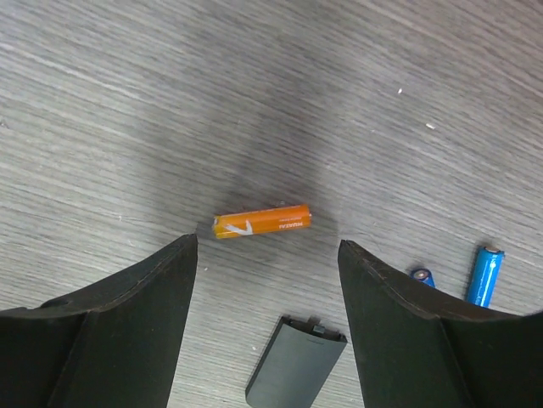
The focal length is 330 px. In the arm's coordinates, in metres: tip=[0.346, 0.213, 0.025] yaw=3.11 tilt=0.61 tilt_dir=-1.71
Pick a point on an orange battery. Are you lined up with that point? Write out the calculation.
Orange battery: pixel (274, 220)
Going straight down, the gripper lands at: (265, 237)
Error right in the picture ~ 0.003 m
Error up in the picture ~ 0.012 m
Picture right, in the arm's axes = (cos(yaw), sin(yaw)) = (cos(3.11), sin(3.11)) = (-1.000, 0.032)
Picture up, in the arm's axes = (-sin(yaw), cos(yaw)) = (-0.032, -1.000)
Move = error right * picture right + error up * picture up = 0.003 * (-1.000, 0.032) + 0.012 * (-0.032, -1.000) = (-0.003, -0.012) m
Target = tip + move = (0.346, 0.213) + (-0.003, -0.012) = (0.343, 0.201) m
Distance to move = sqrt((-0.003)**2 + (-0.012)**2) = 0.012 m
Lined up (within 0.02 m)? 0.012 < 0.02, so yes
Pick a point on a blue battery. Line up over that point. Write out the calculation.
Blue battery: pixel (489, 257)
Going straight down, the gripper lands at: (265, 237)
Error right in the picture ~ 0.110 m
Error up in the picture ~ -0.012 m
Picture right, in the arm's axes = (cos(yaw), sin(yaw)) = (cos(3.11), sin(3.11)) = (-1.000, 0.032)
Picture up, in the arm's axes = (-sin(yaw), cos(yaw)) = (-0.032, -1.000)
Move = error right * picture right + error up * picture up = 0.110 * (-1.000, 0.032) + (-0.012) * (-0.032, -1.000) = (-0.110, 0.016) m
Target = tip + move = (0.346, 0.213) + (-0.110, 0.016) = (0.236, 0.229) m
Distance to move = sqrt((-0.110)**2 + 0.016**2) = 0.111 m
Lined up already (within 0.02 m)? 0.111 >= 0.02, so no
